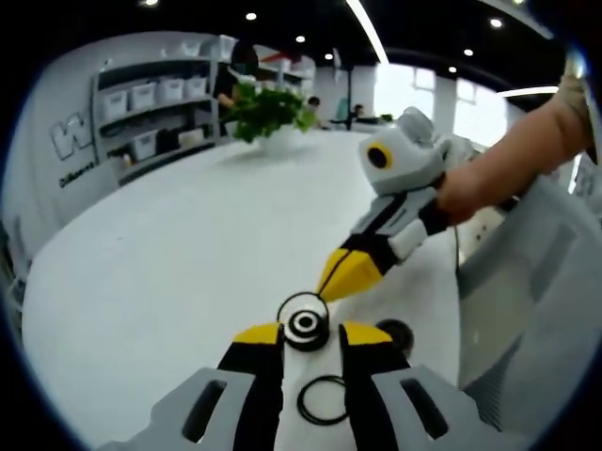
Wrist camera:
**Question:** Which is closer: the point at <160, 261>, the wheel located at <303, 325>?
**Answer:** The wheel located at <303, 325>

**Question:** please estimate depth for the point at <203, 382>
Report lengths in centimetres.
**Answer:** Approximately 4.9 centimetres

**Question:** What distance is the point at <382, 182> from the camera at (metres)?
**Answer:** Approximately 0.187 metres

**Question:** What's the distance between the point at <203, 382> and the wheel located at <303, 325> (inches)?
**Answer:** Approximately 4.7 inches

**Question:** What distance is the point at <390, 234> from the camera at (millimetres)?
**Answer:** Approximately 143 millimetres

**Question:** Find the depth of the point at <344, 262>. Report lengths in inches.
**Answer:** Approximately 6.0 inches

